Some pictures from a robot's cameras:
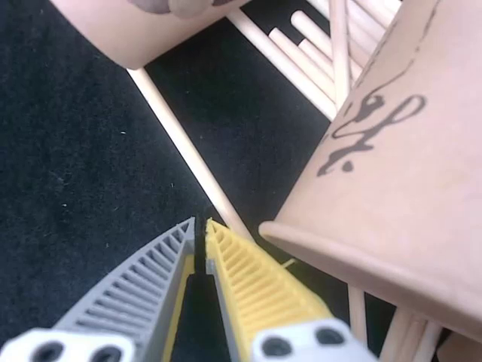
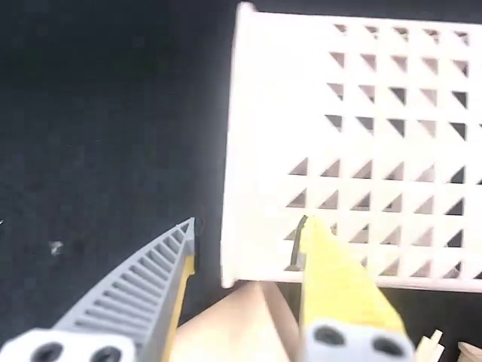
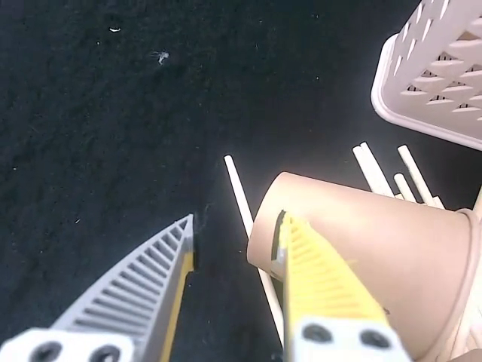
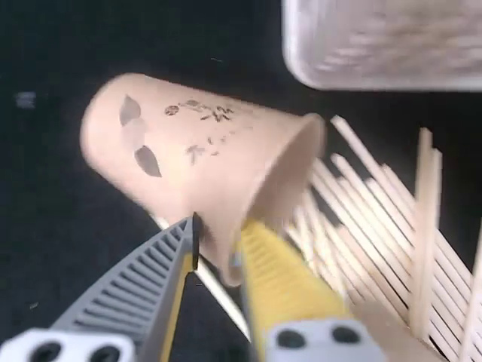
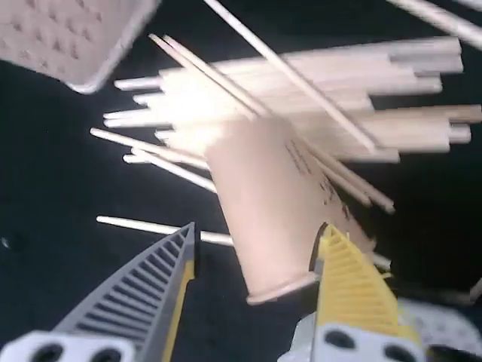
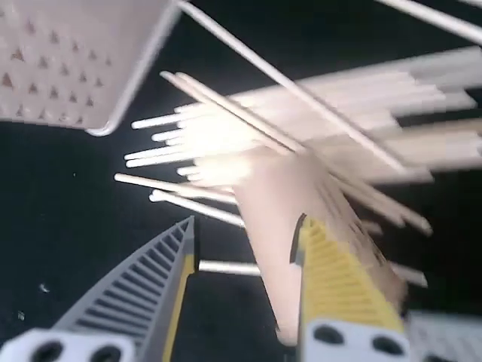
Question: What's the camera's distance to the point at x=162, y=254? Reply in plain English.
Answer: About 10.9cm.

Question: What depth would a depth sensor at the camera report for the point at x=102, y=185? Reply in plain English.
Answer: It's about 29.6cm away.

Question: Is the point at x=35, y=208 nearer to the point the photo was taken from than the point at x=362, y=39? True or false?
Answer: False

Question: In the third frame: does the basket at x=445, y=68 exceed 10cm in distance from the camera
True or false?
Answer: True

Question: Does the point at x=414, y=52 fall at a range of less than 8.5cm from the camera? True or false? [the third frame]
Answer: False

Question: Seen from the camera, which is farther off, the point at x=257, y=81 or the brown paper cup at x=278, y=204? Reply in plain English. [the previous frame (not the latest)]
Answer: Looks like the point at x=257, y=81.

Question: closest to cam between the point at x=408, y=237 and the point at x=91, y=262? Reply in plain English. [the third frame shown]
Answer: The closer one is the point at x=408, y=237.

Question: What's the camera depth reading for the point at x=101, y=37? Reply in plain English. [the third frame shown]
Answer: Depth: 24.4cm.

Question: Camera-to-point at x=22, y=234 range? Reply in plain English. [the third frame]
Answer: I'd say 20.5cm.

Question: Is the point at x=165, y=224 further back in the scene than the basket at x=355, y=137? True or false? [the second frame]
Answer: True

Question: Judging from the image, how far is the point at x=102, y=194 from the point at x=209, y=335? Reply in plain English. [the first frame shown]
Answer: Straight line: 7.4cm.

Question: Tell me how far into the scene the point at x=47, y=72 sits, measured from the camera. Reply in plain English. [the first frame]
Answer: Estimated at 15.1cm.

